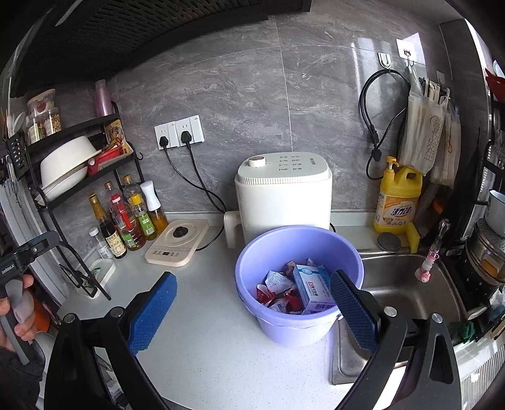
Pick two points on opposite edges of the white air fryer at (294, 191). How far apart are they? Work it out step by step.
Real span ≈ 18.8 cm
Edges: (238, 202), (331, 184)
Span in pixels = √((331 - 238)² + (202 - 184)²) = 95 px
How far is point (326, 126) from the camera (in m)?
0.47
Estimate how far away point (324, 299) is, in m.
0.26
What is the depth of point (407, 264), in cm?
44.1
